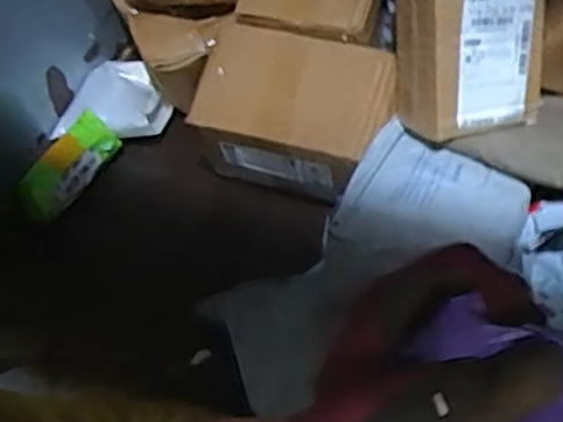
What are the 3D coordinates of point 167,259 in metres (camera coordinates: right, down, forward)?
(-0.131, 0.055, 0.867)

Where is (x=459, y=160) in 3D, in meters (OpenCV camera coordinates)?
(0.173, -0.049, 0.734)

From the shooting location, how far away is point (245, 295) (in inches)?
29.42

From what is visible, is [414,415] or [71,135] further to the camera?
[71,135]

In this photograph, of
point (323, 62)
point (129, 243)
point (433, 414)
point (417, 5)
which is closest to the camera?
point (433, 414)

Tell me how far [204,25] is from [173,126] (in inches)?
5.49

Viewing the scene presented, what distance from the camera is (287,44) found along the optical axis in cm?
81.1

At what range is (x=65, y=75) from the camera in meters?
0.948

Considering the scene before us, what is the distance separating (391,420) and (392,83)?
1.806 ft

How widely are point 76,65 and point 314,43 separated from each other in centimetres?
33.3

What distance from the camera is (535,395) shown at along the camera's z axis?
0.233m

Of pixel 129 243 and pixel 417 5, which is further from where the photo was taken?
pixel 129 243

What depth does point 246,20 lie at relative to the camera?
82.9 cm

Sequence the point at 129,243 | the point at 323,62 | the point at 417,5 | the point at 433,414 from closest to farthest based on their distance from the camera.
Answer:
the point at 433,414, the point at 417,5, the point at 323,62, the point at 129,243

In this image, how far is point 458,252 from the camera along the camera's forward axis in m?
0.282

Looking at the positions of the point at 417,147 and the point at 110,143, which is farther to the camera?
the point at 110,143

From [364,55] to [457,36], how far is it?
114mm

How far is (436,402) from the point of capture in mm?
248

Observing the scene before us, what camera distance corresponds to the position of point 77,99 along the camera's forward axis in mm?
936

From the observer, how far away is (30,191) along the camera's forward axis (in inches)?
34.29

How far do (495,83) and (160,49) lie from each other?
1.285ft

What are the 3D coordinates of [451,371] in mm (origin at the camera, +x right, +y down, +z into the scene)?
(56, 53, 249)

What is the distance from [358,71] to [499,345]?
1.816 feet
